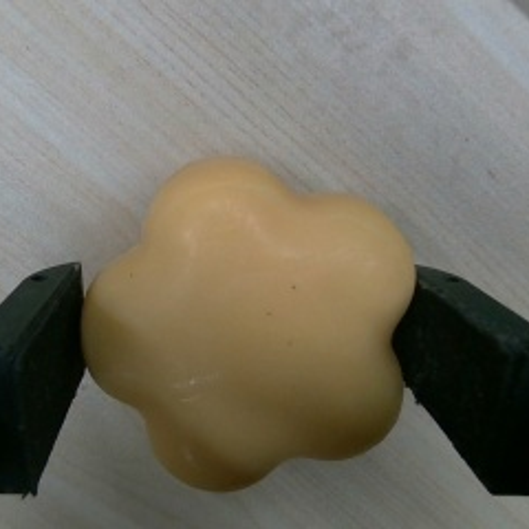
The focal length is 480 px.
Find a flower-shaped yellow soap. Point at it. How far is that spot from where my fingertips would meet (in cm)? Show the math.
Where the fingertips would meet: at (235, 292), depth ≈ 11.2 cm
Flower-shaped yellow soap: at (245, 309), depth ≈ 7.0 cm
Forward = object depth − fingertip depth = 7.0 − 11.2 = -4.2 cm
Right of the fingertips ≈ -0.2 cm
Down from the fingertips ≈ 0.0 cm
Distance = √(forward² + right² + down²) = √((-4.2)² + (-0.2)² + 0.0²) = 4.2 cm
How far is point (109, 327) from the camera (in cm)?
7.6
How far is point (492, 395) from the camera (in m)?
0.066
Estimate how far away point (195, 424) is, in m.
0.074
